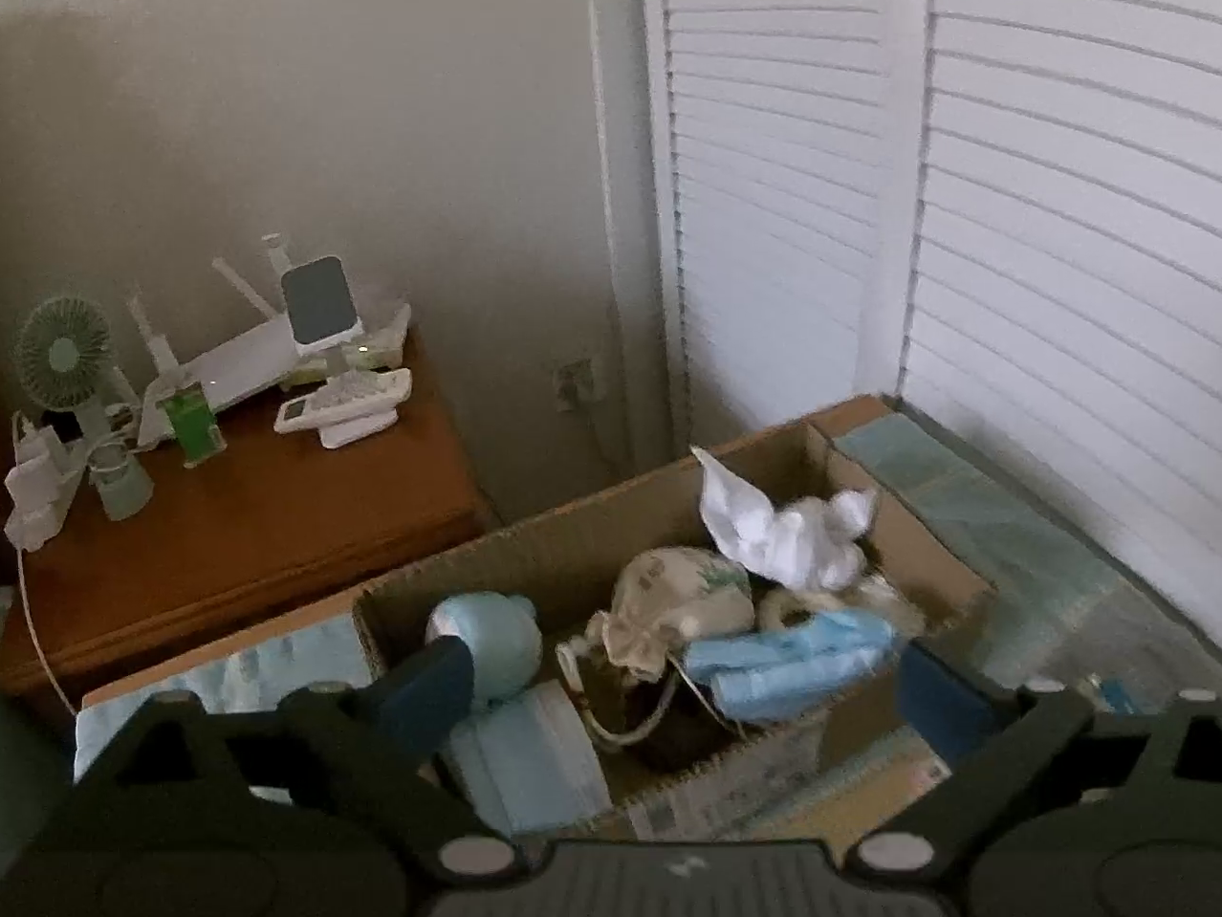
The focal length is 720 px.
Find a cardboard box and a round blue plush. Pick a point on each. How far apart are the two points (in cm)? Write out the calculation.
Cardboard box: pixel (944, 572), depth ≈ 28.4 cm
Round blue plush: pixel (490, 639), depth ≈ 26.5 cm
Offset in the image plane ≈ 18.6 cm
Depth offset = 28.4 - 26.5 = 1.9 cm
Distance = √(offset in the image plane² + depth offset²) = √(18.6² + 1.9²) = 18.7 cm
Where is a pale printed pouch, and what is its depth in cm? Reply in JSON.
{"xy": [676, 610], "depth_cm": 29.3}
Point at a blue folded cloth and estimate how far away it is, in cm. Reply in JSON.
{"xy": [791, 667], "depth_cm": 25.5}
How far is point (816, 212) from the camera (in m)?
0.576
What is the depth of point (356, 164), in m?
0.681
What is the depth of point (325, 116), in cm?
63.3
